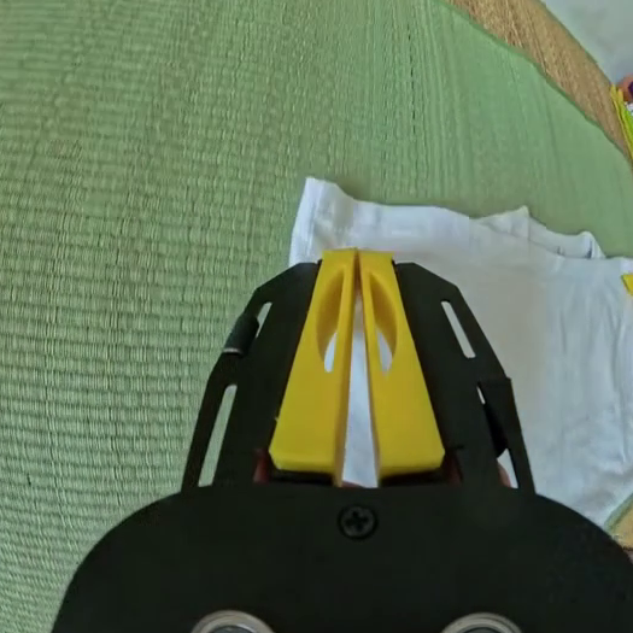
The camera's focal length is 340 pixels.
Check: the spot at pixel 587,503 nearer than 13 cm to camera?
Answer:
No
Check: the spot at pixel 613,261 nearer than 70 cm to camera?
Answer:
Yes
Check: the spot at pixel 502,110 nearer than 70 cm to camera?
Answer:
Yes
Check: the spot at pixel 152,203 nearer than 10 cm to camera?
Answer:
No
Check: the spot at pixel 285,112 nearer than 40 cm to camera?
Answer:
Yes
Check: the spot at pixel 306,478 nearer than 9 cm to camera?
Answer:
Yes
